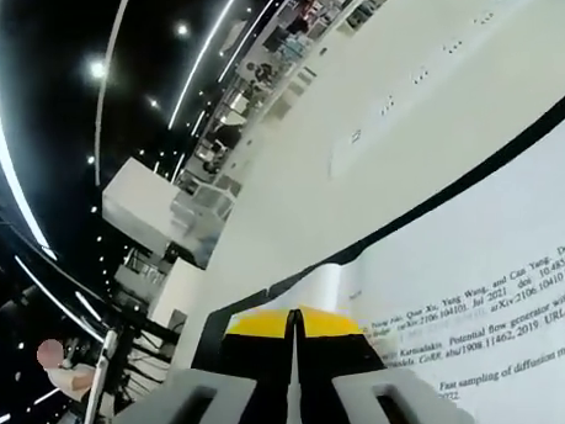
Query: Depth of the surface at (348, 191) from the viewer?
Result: Roughly 0.19 m.
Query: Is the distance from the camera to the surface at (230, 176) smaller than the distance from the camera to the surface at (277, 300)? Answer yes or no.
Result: no
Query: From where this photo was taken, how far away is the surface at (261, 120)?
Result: Approximately 2.50 m.
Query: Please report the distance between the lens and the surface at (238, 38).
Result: Looks like 4.42 m.
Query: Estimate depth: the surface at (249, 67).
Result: 4.66 m, roughly.
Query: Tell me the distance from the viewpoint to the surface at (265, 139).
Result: The surface at (265, 139) sits about 2.46 m away.
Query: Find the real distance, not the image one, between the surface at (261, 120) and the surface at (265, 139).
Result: The distance is about 0.23 m.
